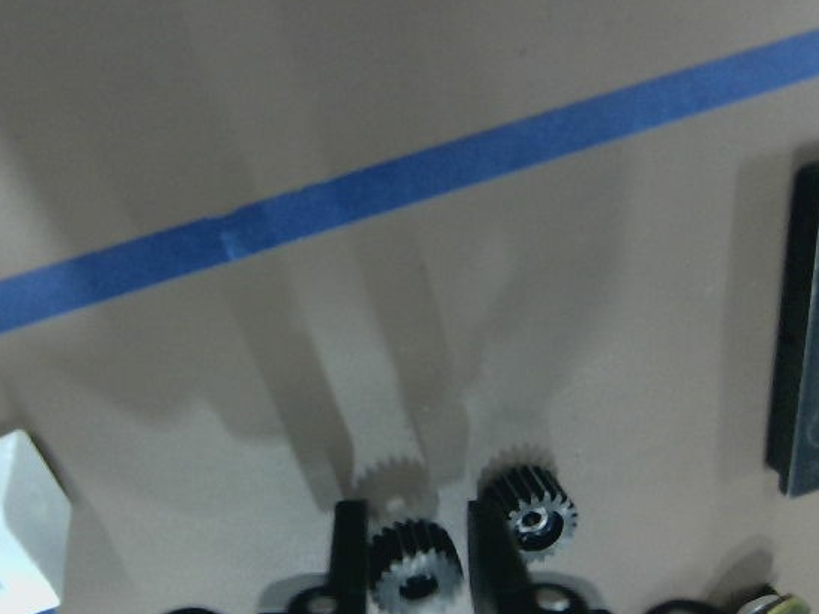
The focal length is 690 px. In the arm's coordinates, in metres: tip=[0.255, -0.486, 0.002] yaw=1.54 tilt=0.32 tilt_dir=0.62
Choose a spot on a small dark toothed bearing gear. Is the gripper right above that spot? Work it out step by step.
Small dark toothed bearing gear: at (413, 561)
Where the gripper would land: (417, 544)
Offset right in the picture ≈ -0.003 m
Offset up in the picture ≈ 0.003 m
Picture right, in the arm's axes = (cos(yaw), sin(yaw)) = (cos(1.54), sin(1.54)) = (0.031, 1.000)
Picture up, in the arm's axes = (-sin(yaw), cos(yaw)) = (-1.000, 0.031)
Move = offset right · picture right + offset up · picture up = -0.003 · (0.031, 1.000) + 0.003 · (-1.000, 0.031) = (-0.003, -0.003) m
Target = tip + move = (0.255, -0.486) + (-0.003, -0.003) = (0.252, -0.489) m
Distance to move = √((-0.003)² + (-0.003)²) = 0.004 m
Lined up (within 0.02 m)? 0.004 < 0.02, so yes
